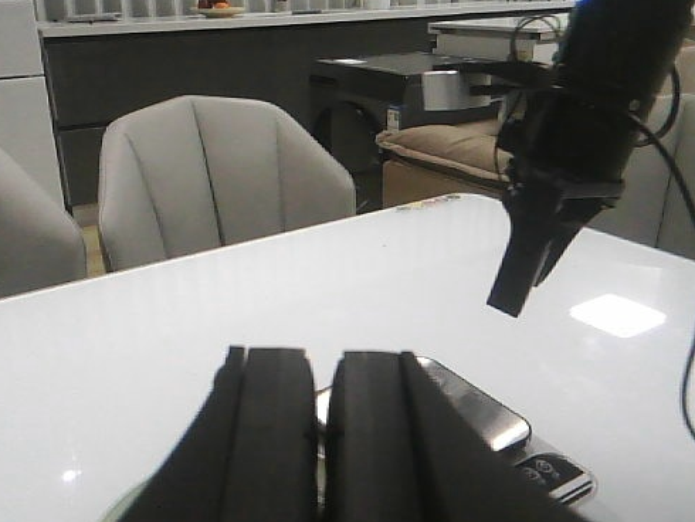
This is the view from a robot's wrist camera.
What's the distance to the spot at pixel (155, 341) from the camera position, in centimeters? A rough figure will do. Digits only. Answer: 74
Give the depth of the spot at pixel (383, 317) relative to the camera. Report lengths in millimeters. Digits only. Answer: 789
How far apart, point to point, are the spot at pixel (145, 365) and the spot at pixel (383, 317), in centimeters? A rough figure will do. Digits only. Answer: 26
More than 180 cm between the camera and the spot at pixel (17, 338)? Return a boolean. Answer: False
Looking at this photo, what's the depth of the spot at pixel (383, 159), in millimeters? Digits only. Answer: 2107
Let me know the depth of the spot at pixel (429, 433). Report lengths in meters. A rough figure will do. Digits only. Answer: 0.09
